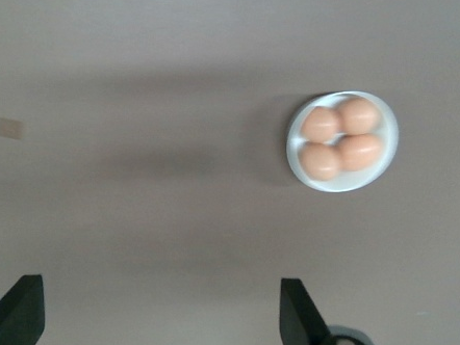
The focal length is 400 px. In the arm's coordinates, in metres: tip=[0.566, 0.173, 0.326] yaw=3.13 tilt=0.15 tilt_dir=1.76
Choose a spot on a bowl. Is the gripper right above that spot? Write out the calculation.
Bowl: pixel (382, 112)
Where the gripper would land: (171, 117)
Gap right in the picture ≈ 0.242 m
Gap up in the picture ≈ 0.008 m
Picture right, in the arm's axes = (cos(yaw), sin(yaw)) = (cos(3.13), sin(3.13)) = (-1.000, 0.012)
Picture up, in the arm's axes = (-sin(yaw), cos(yaw)) = (-0.012, -1.000)
Move = gap right · picture right + gap up · picture up = 0.242 · (-1.000, 0.012) + 0.008 · (-0.012, -1.000) = (-0.242, -0.005) m
Target = tip + move = (0.566, 0.173) + (-0.242, -0.005) = (0.324, 0.168) m
Distance to move = √((-0.242)² + (-0.005)²) = 0.242 m
Lined up (within 0.02 m)? 0.242 ≥ 0.02, so no
